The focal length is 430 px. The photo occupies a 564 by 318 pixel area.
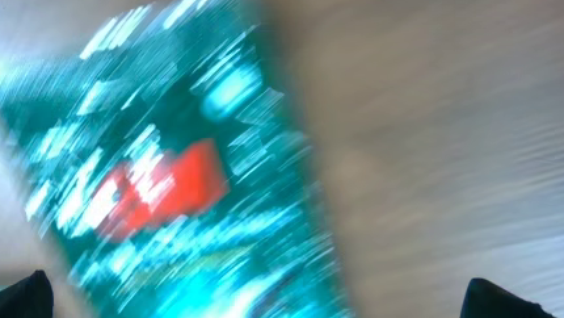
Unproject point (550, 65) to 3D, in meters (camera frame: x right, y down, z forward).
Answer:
(0.126, -0.044, 0.205)

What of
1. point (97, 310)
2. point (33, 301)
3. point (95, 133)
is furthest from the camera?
point (97, 310)

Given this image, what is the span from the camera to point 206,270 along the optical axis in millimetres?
214

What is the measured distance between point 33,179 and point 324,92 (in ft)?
0.500

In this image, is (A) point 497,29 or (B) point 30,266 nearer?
(A) point 497,29

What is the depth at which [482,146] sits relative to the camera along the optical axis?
0.701 feet

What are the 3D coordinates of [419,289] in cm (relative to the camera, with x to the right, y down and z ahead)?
(7.2, 6.9, 23.3)

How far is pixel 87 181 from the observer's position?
20.4 centimetres

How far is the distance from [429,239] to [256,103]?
0.115 m

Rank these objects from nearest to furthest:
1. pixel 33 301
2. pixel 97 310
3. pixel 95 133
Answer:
pixel 33 301 → pixel 95 133 → pixel 97 310

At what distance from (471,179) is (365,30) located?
0.091 metres

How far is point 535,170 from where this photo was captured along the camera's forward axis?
217mm

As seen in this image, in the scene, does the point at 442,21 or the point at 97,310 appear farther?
the point at 97,310

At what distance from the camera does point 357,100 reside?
0.207m

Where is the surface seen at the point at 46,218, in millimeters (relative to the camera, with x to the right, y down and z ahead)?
(-122, 31, 215)

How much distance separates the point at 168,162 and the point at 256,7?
8.4 centimetres

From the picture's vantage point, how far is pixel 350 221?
223mm

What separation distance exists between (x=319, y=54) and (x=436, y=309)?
0.149 m

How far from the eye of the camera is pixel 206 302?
0.219 m

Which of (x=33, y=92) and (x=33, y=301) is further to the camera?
(x=33, y=92)

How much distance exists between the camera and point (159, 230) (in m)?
0.209

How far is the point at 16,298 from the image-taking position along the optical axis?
0.263 ft
